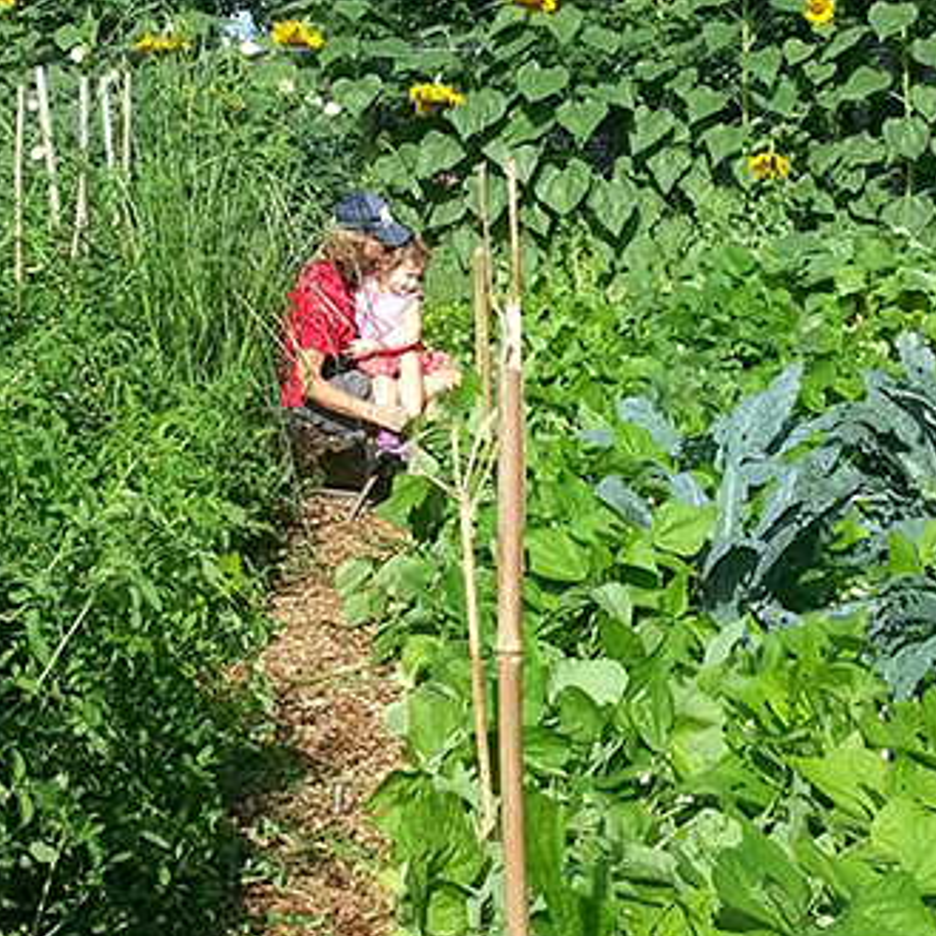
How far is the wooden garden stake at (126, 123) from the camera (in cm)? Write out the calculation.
Endpoints: (127, 70), (127, 175)
Real span ≈ 33.4 cm
Span in pixels = 175 - 70 = 105 px
Focal length ≈ 1660 px
Depth = focal length * real span / span in pixels = 1660 * 33.4 / 105 = 528.0 cm
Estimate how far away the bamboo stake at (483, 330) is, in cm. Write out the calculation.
Endpoints: (480, 246), (484, 415)
Real span ≈ 17.7 cm
Span in pixels = sqrt((484 - 480)^2 + (415 - 246)^2) = 169 px
Depth = focal length * real span / span in pixels = 1660 * 17.7 / 169 = 173.9 cm
